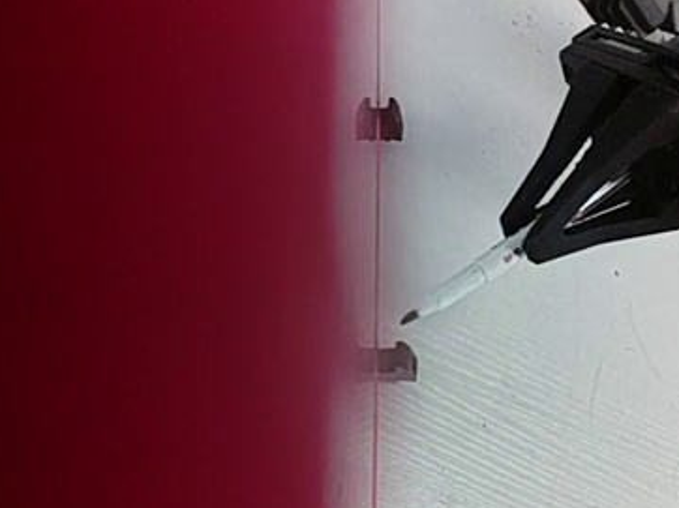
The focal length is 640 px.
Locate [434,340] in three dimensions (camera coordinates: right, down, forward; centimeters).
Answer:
(5.2, 4.8, 35.0)

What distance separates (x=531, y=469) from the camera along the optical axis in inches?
13.15

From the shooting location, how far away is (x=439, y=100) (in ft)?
1.441

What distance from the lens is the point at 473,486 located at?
0.318 meters

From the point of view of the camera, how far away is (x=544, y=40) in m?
0.529

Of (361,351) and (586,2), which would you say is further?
(361,351)

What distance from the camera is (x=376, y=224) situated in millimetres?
370

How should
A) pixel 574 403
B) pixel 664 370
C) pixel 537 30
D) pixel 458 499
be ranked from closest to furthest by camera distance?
1. pixel 458 499
2. pixel 574 403
3. pixel 664 370
4. pixel 537 30

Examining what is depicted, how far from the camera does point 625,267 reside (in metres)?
0.435

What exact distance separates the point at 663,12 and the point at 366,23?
28.0 centimetres

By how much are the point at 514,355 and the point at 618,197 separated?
141mm

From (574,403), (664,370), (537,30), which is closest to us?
(574,403)

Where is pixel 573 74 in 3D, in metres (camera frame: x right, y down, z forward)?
(0.102, -0.079, 0.261)

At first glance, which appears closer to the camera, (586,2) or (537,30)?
(586,2)

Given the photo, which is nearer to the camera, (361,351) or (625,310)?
(361,351)

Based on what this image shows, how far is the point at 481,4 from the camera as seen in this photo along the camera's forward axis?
20.39 inches

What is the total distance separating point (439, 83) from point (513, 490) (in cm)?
28.2

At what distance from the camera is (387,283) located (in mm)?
355

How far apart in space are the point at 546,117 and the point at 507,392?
0.236 meters

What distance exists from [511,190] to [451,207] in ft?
0.183

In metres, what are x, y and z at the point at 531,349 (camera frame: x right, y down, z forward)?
(0.116, 0.058, 0.371)

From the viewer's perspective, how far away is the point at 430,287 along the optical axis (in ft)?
1.196

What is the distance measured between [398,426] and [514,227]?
0.131m
